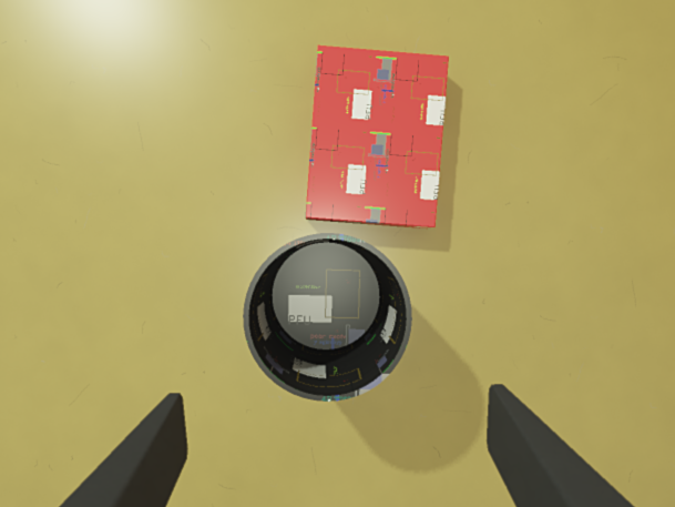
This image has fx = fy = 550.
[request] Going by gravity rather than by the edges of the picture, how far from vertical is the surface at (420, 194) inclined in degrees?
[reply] About 90°
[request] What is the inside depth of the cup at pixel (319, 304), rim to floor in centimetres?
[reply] About 12.4 centimeters
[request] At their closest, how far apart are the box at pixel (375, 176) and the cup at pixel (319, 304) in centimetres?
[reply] About 1.3 centimeters
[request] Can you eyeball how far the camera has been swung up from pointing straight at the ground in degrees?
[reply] About 2°
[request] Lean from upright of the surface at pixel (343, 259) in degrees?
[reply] About 90°
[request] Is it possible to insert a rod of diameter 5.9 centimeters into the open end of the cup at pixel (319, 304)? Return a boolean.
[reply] True
